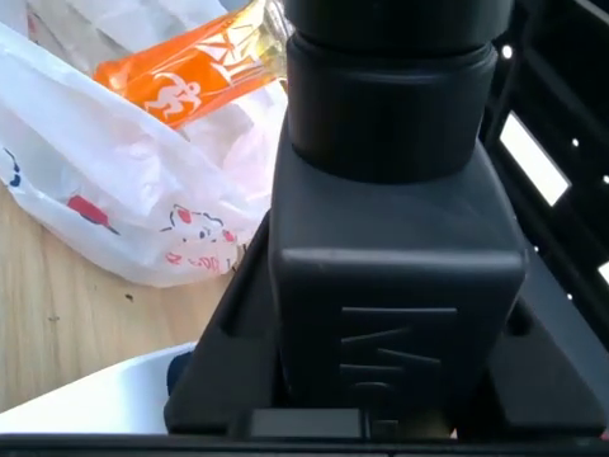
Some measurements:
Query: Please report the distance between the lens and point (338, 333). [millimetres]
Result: 66 mm
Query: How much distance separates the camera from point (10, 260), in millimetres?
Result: 171 mm
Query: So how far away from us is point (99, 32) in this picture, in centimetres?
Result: 34.8 cm
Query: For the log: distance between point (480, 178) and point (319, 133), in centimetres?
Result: 2.9 cm
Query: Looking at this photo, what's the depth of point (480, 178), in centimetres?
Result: 7.0 cm
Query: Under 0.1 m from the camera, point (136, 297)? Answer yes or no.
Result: no
